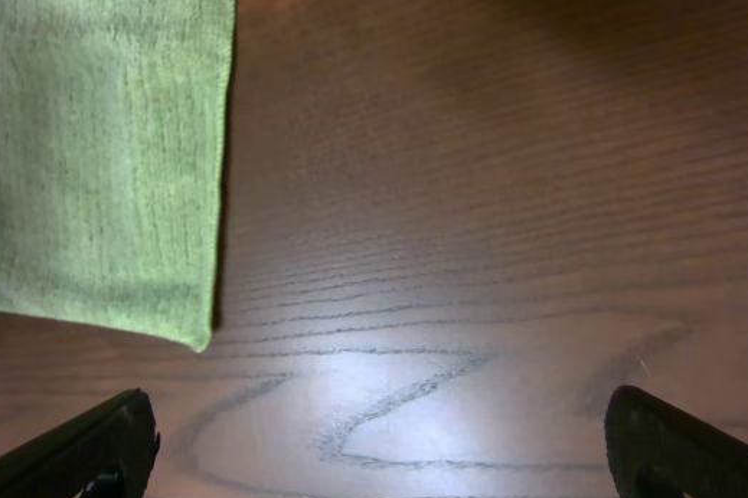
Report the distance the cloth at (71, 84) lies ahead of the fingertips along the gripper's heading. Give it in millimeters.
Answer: 184 mm forward.
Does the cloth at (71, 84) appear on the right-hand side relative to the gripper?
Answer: nope
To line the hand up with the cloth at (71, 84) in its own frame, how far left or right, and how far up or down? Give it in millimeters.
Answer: 159 mm left; 52 mm up.
